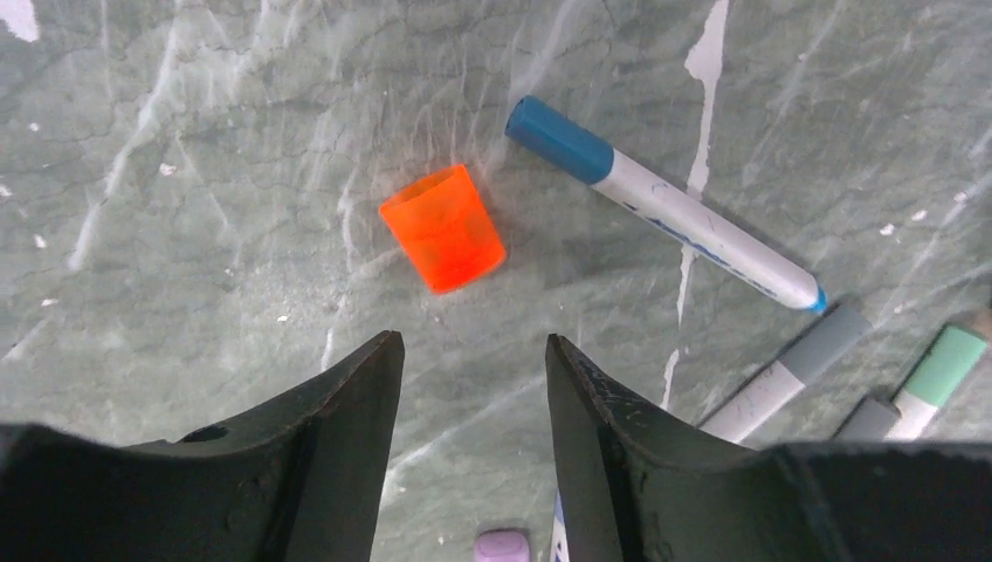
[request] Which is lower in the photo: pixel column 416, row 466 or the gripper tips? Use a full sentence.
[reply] In the photo, pixel column 416, row 466 appears lower than the gripper tips.
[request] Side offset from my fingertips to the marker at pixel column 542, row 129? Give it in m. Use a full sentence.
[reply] Seen from the wrist camera, the marker at pixel column 542, row 129 is offset from the fingertips by 0.018 metres to the right.
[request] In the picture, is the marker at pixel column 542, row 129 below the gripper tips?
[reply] No.
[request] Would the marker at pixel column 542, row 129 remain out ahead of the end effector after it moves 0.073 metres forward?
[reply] no
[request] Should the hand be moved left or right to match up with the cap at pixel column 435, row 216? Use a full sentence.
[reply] To line up with the cap at pixel column 435, row 216, the gripper must shift left.
